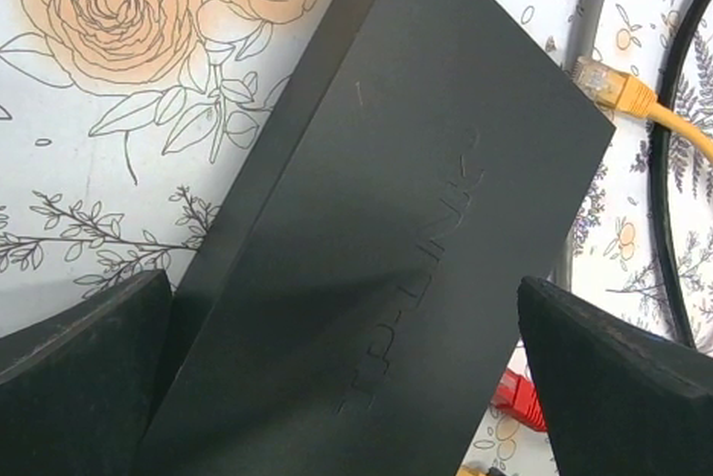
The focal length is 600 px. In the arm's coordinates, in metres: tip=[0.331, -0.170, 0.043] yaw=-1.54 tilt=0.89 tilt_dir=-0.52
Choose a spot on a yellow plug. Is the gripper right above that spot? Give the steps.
Yellow plug: pixel (611, 89)
Spot straight below the gripper: (340, 289)
Error right in the image ≈ 0.118 m
Error up in the image ≈ 0.054 m
Image right, in the arm's axes = (cos(yaw), sin(yaw)) = (cos(-1.54), sin(-1.54)) = (0.031, -1.000)
Image up, in the arm's axes = (-sin(yaw), cos(yaw)) = (1.000, 0.031)
Move = error right × image right + error up × image up = 0.118 × (0.031, -1.000) + 0.054 × (1.000, 0.031) = (0.058, -0.116) m
Target = tip + move = (0.331, -0.170) + (0.058, -0.116) = (0.389, -0.286) m
Distance to move = √(0.058² + (-0.116)²) = 0.130 m
Lined up (within 0.02 m)? 0.130 ≥ 0.02, so no
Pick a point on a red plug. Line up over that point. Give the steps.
Red plug: pixel (514, 398)
Spot straight below the gripper: (340, 289)
Error right in the image ≈ 0.079 m
Error up in the image ≈ -0.054 m
Image right, in the arm's axes = (cos(yaw), sin(yaw)) = (cos(-1.54), sin(-1.54)) = (0.031, -1.000)
Image up, in the arm's axes = (-sin(yaw), cos(yaw)) = (1.000, 0.031)
Move = error right × image right + error up × image up = 0.079 × (0.031, -1.000) + (-0.054) × (1.000, 0.031) = (-0.052, -0.081) m
Target = tip + move = (0.331, -0.170) + (-0.052, -0.081) = (0.279, -0.251) m
Distance to move = √((-0.052)² + (-0.081)²) = 0.096 m
Already lined up (within 0.02 m)? 0.096 ≥ 0.02, so no
